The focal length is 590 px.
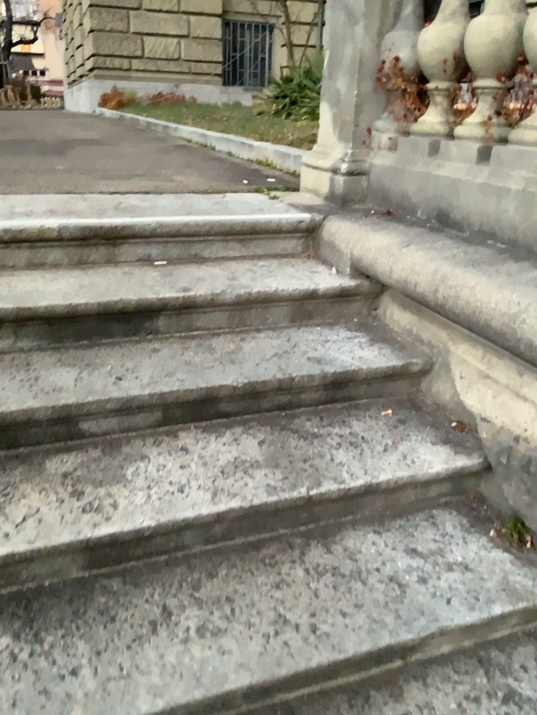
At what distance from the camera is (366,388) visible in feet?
5.68

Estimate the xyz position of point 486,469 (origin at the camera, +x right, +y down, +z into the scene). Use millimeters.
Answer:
(563, 308, 1518)

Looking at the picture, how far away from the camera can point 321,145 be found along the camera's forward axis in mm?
2480

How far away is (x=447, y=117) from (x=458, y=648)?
1.55 meters

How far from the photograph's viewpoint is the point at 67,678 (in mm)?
1059

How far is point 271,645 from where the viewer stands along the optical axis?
3.74 feet

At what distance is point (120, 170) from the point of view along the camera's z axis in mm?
3336

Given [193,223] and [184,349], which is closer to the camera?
[184,349]

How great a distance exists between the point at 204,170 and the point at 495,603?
2.80m

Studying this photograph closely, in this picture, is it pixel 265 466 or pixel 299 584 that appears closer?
pixel 299 584

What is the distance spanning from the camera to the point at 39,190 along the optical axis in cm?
280

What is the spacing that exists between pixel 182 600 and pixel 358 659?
373 millimetres

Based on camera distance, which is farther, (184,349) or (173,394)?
(184,349)

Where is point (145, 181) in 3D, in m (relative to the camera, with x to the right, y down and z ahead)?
(-0.62, -0.85, 3.00)

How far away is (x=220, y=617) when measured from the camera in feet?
3.93

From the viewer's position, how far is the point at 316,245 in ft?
7.09

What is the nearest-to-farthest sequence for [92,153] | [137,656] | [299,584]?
[137,656]
[299,584]
[92,153]

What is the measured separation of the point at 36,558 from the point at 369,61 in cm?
197

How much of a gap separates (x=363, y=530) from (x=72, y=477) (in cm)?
71

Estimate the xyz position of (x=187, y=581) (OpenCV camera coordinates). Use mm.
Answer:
(-173, 502, 1280)

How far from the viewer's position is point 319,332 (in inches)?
74.4

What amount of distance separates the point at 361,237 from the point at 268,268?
33 centimetres

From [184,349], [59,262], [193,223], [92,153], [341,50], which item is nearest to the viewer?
[184,349]
